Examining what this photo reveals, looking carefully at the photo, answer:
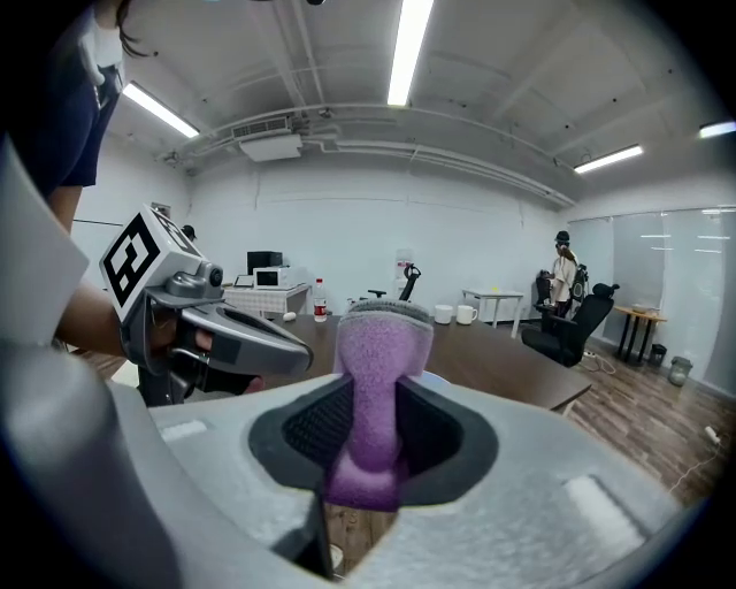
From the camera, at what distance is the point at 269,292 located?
1.818 metres

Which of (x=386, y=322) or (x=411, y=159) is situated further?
(x=411, y=159)

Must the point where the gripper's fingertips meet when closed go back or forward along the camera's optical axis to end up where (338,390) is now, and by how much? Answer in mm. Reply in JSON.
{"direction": "back", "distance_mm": 23}

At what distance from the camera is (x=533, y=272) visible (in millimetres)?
3327

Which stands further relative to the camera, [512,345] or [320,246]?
[320,246]

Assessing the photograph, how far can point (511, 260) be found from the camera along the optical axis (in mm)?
3246

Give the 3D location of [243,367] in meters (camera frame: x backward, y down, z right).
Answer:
(-0.105, 0.056, -0.093)

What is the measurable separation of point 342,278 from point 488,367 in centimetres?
264.3

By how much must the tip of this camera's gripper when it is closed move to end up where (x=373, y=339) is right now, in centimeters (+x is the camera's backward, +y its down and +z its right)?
(-0.4, -2.1, 0.8)

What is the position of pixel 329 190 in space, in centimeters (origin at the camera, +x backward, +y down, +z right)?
(-278.7, -177.2, -73.2)

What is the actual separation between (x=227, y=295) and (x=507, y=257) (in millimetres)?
5035

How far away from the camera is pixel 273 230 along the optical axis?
2764 mm

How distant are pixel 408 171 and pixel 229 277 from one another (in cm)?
390.0

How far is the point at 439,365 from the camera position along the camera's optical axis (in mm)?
534

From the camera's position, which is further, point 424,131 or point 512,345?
point 424,131

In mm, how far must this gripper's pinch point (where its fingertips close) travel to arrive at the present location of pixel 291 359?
59

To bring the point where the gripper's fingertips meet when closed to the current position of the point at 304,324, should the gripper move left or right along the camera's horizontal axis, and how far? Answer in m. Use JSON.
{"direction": "left", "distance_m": 0.339}

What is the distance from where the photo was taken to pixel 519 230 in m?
3.226

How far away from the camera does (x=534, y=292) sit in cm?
327.7

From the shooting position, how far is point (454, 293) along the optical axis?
3.150 m

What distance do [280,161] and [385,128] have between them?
202.8 cm

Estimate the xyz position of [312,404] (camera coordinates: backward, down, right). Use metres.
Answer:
(-0.064, 0.048, -0.025)

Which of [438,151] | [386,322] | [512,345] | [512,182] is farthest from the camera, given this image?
[512,182]

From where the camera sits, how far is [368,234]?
291.8cm

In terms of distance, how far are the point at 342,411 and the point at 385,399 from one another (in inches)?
1.12

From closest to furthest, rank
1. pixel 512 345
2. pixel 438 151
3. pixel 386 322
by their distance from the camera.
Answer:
1. pixel 386 322
2. pixel 512 345
3. pixel 438 151

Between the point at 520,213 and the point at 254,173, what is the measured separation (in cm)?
582.1
